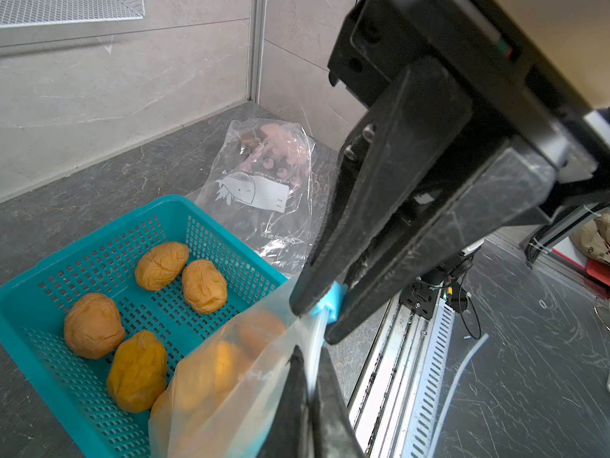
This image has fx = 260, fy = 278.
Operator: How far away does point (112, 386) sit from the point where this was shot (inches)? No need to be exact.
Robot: 13 inches or so.
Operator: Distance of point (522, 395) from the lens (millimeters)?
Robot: Looks like 484 millimeters.
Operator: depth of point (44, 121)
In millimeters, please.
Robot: Depth: 521 millimeters.
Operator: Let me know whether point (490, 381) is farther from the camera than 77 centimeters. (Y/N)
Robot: N.
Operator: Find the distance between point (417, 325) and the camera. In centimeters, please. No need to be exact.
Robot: 53 centimeters, roughly.
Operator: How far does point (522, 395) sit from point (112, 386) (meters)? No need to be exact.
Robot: Roughly 0.67 meters.
